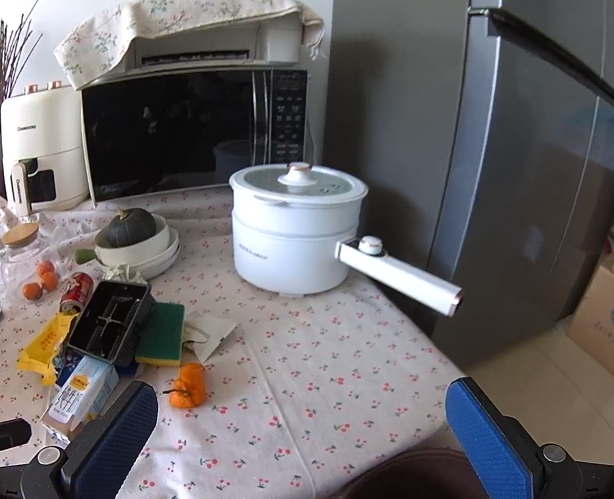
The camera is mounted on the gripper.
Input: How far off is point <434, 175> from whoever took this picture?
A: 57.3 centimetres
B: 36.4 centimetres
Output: A
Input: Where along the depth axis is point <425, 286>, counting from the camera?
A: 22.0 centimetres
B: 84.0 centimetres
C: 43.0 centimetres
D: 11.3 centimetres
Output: C
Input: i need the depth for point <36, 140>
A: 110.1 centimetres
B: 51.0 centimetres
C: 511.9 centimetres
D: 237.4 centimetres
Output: B
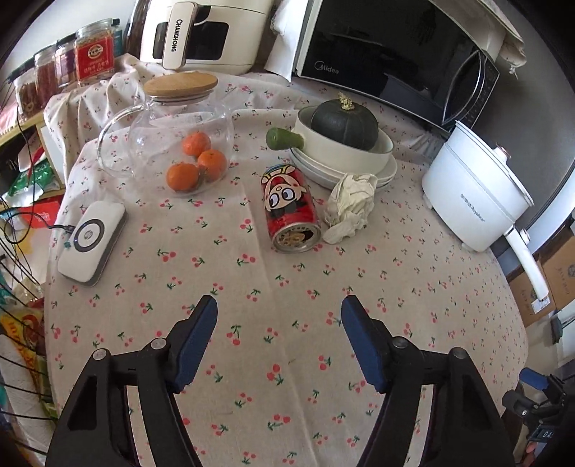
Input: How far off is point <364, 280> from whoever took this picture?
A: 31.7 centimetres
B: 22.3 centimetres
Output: B
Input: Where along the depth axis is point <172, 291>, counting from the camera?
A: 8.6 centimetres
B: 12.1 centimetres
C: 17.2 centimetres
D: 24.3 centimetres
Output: C
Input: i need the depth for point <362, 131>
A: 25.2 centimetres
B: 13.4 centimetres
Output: A
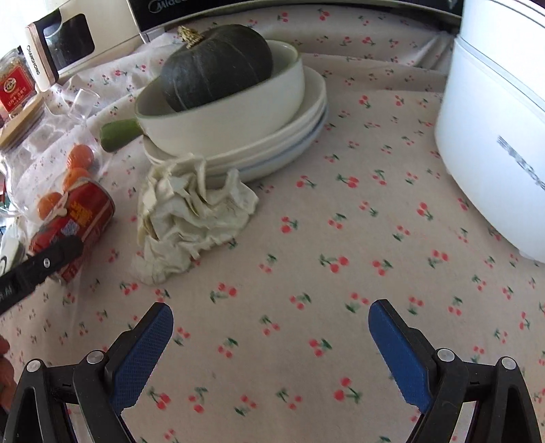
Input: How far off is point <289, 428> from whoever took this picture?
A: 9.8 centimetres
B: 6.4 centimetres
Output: A
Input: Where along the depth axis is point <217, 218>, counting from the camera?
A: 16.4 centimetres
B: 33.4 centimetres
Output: A
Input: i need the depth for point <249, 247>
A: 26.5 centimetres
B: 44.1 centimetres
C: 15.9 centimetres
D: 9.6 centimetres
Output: C
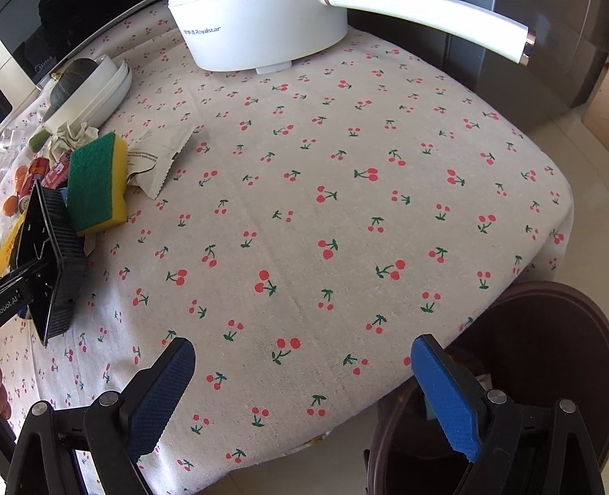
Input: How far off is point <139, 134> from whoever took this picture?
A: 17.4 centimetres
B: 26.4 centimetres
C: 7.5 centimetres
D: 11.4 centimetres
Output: B
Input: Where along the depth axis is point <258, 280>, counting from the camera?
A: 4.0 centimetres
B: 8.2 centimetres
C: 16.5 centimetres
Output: C
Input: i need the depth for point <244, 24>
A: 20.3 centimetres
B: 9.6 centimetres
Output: A
